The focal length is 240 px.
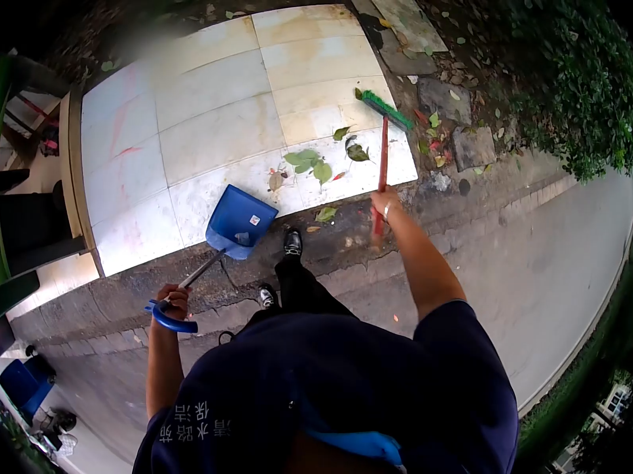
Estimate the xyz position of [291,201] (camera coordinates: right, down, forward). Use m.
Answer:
(-0.112, -0.154, 1.062)

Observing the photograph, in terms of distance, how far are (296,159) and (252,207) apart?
286 millimetres

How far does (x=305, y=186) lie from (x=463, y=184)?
0.925 metres

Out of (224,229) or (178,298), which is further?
(224,229)

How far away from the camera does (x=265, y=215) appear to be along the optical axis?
1020mm

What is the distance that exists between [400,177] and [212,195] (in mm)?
883

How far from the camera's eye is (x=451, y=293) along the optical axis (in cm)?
32.0

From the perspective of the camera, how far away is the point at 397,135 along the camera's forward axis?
1.099 meters

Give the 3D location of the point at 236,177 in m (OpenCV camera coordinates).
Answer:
(-0.355, -0.265, 1.021)

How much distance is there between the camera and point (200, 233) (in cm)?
101.8

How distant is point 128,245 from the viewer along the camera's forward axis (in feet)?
3.129

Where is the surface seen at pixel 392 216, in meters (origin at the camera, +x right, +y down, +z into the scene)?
(0.150, -0.041, 0.463)

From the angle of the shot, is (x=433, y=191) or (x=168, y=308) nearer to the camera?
(x=168, y=308)

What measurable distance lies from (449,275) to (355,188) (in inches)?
31.60

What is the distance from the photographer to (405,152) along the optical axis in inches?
43.47

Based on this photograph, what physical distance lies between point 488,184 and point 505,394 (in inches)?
59.89

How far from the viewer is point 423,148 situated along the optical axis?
115.1 cm

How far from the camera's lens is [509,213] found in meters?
1.431

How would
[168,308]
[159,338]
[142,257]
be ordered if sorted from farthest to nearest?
1. [142,257]
2. [168,308]
3. [159,338]

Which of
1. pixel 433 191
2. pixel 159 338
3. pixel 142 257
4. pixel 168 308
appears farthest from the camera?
pixel 433 191

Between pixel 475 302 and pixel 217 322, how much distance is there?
5.933 feet

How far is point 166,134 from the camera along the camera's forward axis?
3.067 ft

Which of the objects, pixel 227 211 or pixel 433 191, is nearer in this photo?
pixel 227 211
